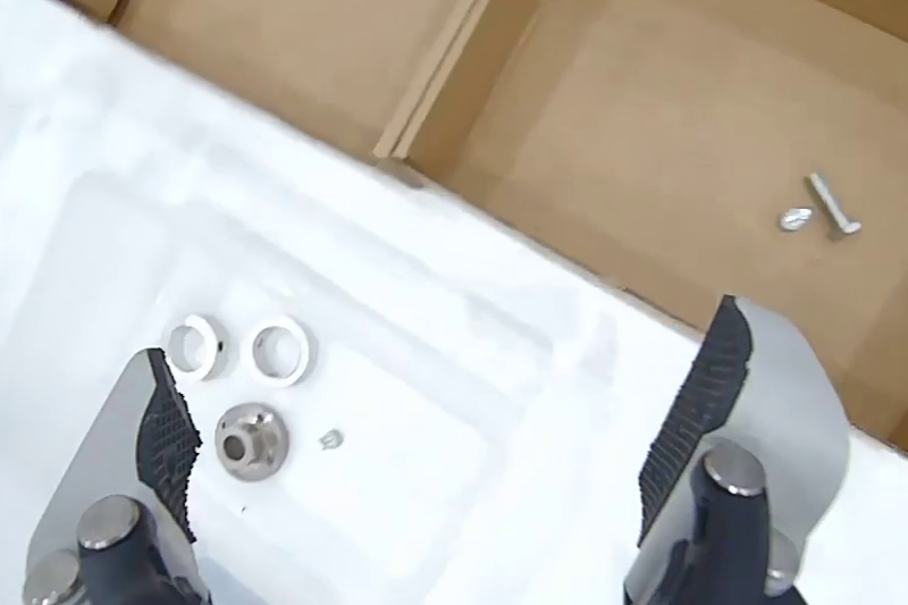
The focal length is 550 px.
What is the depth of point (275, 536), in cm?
39.4
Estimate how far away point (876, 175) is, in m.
0.291
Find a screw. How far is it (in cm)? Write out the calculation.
Location: (846, 225)
Edges: (808, 176), (855, 233)
Apparent size = sqrt((855 - 808)^2 + (233 - 176)^2) = 74 px
Real size ≈ 4.1 cm
Depth = focal length * real size / apparent size = 550 * 4.1 / 74 = 30.5 cm
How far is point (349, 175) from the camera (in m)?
0.374
